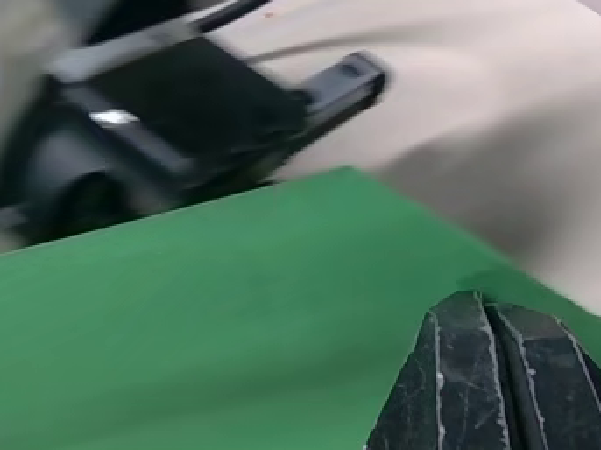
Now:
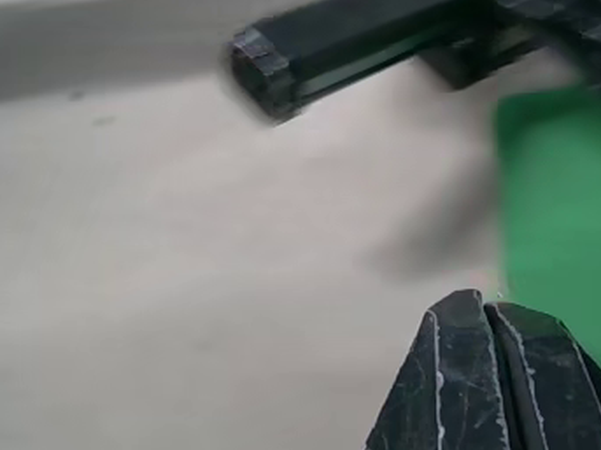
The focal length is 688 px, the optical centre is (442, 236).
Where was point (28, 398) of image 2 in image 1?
out of view
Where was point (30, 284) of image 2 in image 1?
out of view
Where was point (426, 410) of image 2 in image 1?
on the gripper
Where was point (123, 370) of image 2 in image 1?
out of view
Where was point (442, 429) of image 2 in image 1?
on the gripper
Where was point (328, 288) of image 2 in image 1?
out of view
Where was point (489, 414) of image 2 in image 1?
on the gripper
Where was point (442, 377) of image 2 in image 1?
on the gripper
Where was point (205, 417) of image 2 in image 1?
out of view
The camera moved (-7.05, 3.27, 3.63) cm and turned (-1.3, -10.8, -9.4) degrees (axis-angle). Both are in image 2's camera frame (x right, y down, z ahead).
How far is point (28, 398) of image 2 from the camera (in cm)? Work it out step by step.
In image 1: out of view, so can't triangulate
Depth: about 10.6 cm
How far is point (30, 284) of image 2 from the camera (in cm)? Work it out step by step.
In image 1: out of view, so can't triangulate
Depth: about 12.4 cm
